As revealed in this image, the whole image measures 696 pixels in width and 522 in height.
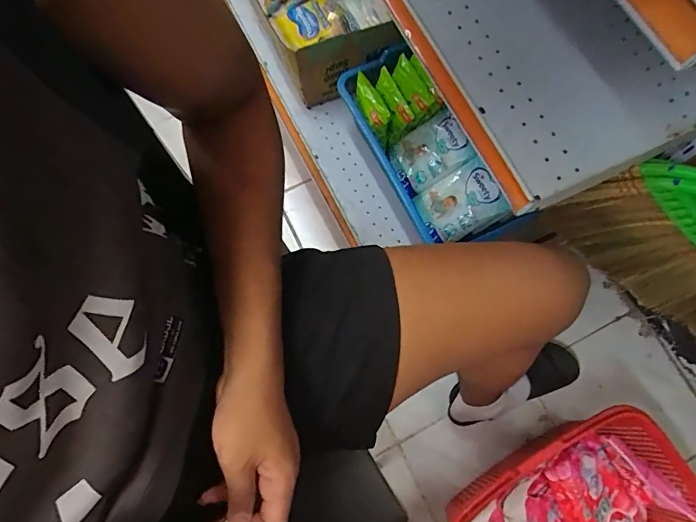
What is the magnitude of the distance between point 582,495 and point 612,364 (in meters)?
0.307

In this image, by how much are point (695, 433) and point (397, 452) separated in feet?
1.948

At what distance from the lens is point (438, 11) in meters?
0.540

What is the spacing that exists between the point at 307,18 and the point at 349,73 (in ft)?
0.525

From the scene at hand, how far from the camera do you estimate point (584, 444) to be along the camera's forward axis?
2.476 ft

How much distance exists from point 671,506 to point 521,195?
0.602 meters

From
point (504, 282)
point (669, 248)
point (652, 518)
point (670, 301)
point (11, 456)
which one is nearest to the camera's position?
point (11, 456)

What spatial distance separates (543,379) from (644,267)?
1.100 ft

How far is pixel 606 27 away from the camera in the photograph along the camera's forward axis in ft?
1.458

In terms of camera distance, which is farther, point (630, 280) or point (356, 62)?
point (356, 62)

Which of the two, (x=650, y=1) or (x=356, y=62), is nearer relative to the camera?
(x=650, y=1)

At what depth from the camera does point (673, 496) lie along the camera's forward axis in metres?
0.660

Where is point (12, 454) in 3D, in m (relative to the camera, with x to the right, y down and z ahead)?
(-0.171, 0.099, 0.237)

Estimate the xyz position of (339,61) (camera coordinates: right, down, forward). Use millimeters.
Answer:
(-13, -355, 781)

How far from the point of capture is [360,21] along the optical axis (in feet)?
2.647

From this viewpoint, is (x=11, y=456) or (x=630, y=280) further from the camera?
(x=630, y=280)

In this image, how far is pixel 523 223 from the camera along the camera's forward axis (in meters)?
0.684

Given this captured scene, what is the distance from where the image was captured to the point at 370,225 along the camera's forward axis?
0.798 m

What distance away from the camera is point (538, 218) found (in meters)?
0.662

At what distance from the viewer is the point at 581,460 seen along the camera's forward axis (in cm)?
72.2

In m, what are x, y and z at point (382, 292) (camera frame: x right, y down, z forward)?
(0.033, 0.029, 0.406)

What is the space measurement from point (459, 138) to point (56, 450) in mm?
668

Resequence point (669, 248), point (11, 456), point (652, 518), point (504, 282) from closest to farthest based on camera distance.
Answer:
point (11, 456), point (504, 282), point (669, 248), point (652, 518)
